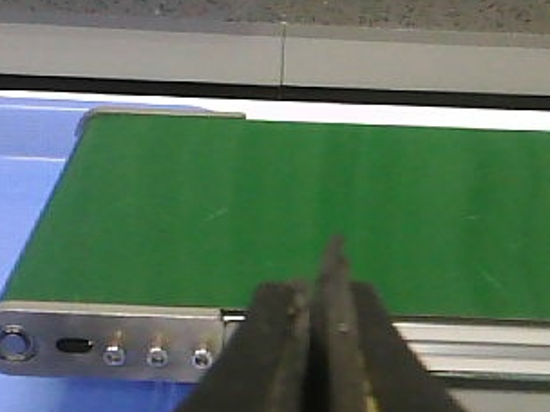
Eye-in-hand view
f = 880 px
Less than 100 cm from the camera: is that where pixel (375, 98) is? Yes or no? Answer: yes
